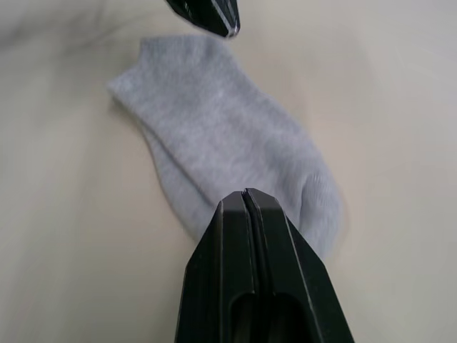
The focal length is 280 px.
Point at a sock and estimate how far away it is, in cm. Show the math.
Pixel: (221, 139)
Opposite edges: (165, 192), (286, 113)
Size in the image = sqrt((286 - 165)^2 + (192 - 113)^2) = 145 px
True size: about 8.5 cm
Distance = focal length * true size / size in the image = 280 * 8.5 / 145 = 16.4 cm
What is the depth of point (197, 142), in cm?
16.4
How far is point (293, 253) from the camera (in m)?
0.064
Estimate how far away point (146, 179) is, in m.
0.154
